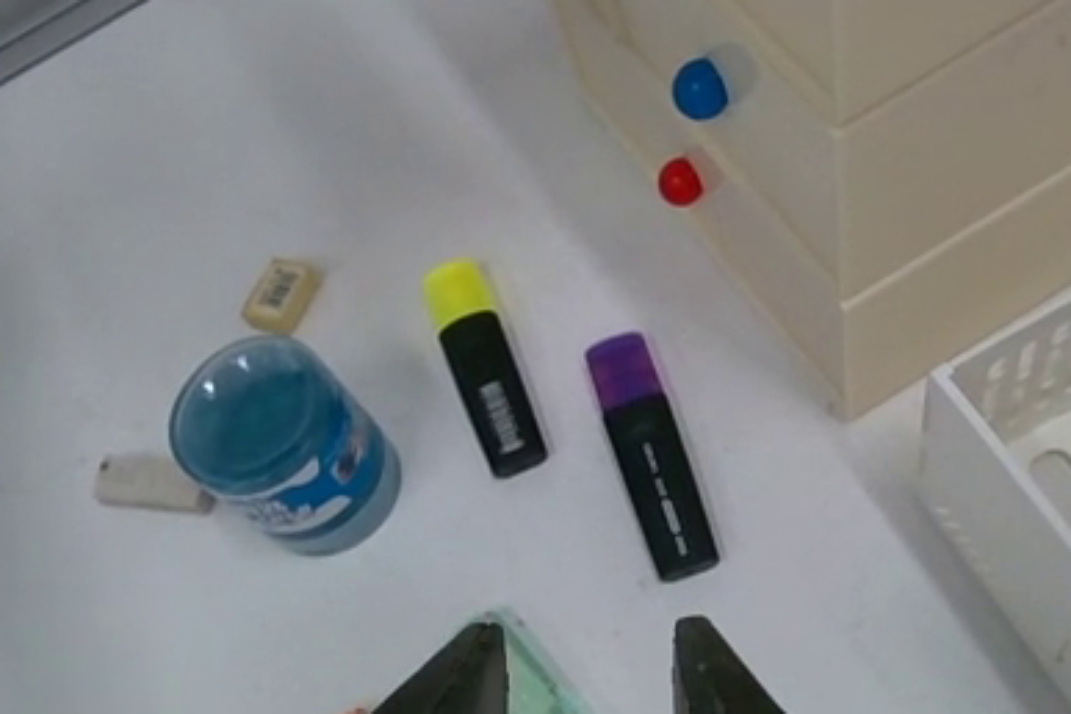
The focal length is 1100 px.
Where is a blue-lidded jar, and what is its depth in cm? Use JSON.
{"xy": [269, 433], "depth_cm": 39.5}
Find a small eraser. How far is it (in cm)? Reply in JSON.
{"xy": [275, 308], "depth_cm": 49.3}
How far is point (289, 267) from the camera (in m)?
0.502
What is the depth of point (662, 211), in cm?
48.7
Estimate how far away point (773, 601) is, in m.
0.404
